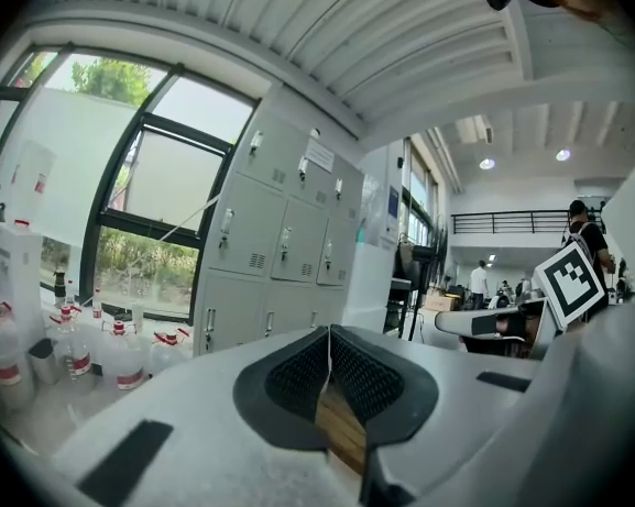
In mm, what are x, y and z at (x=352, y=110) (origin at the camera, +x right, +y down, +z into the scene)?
(407, -1704, 1566)

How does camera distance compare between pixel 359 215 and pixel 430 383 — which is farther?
pixel 359 215

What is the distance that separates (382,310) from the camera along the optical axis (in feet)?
4.378

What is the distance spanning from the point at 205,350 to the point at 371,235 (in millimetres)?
1339

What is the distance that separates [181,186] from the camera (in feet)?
3.574

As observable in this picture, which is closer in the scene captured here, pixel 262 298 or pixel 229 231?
pixel 229 231

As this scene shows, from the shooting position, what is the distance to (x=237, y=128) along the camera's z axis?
4.173 feet

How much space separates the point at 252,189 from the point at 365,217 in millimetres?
858

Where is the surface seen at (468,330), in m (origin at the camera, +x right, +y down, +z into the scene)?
(0.160, 0.085, 0.132)

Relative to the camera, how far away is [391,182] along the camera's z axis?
2.303 meters

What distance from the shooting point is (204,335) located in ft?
2.069

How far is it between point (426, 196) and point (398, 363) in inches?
219.93

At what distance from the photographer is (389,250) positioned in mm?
2278

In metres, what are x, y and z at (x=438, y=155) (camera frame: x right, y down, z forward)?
(3.789, -3.055, 3.992)

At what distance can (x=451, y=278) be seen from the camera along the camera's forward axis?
4301mm

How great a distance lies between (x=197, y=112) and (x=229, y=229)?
1.411 metres

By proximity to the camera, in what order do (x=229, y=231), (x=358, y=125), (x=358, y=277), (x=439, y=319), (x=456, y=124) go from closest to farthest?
1. (x=439, y=319)
2. (x=229, y=231)
3. (x=358, y=277)
4. (x=358, y=125)
5. (x=456, y=124)

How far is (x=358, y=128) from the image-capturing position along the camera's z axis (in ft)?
5.434

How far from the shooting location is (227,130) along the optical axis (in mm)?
1223

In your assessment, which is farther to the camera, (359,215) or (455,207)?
(455,207)

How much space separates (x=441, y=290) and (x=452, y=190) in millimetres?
4373

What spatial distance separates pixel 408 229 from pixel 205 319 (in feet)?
12.336

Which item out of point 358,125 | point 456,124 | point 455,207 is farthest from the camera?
point 455,207
